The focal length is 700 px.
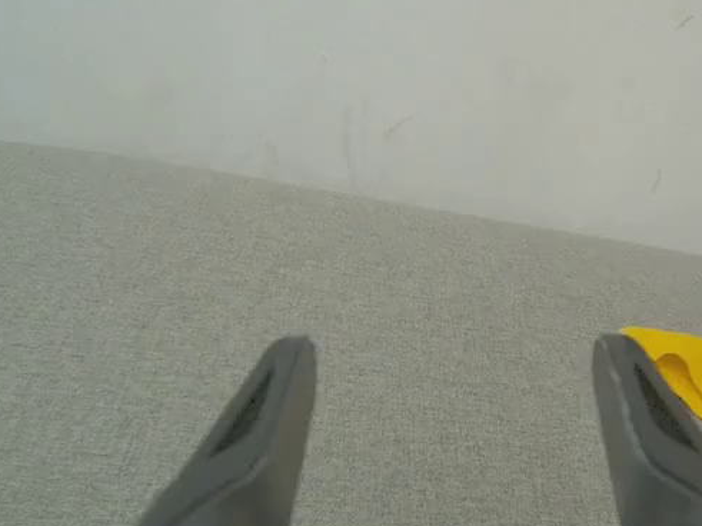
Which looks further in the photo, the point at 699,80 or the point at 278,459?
the point at 699,80

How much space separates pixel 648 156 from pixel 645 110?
4.2 centimetres

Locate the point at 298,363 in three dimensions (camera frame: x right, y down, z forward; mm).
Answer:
(-7, 14, 101)

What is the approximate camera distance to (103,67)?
1.897ft

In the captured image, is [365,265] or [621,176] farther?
[621,176]

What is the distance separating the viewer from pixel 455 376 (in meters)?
0.287

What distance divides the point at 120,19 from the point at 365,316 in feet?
1.170

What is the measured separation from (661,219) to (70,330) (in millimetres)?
492

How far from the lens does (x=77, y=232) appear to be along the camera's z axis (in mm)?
362

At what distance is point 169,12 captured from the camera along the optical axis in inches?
21.55

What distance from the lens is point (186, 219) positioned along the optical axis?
384 millimetres

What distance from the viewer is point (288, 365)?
0.326 ft

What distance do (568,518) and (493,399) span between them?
0.059 meters

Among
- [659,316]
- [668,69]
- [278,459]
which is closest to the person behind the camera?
[278,459]

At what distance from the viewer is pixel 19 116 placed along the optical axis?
0.609m

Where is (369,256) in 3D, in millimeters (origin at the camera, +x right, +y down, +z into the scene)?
(10, -3, 368)

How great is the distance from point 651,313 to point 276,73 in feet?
1.140

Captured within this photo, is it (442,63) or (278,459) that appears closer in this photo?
(278,459)

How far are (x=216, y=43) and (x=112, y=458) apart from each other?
1.271ft

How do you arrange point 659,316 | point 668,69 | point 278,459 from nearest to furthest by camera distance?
1. point 278,459
2. point 659,316
3. point 668,69

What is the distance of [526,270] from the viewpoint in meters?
0.374

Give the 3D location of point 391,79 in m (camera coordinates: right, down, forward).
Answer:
(0.031, -0.143, 0.556)

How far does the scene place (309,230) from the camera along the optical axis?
389 millimetres
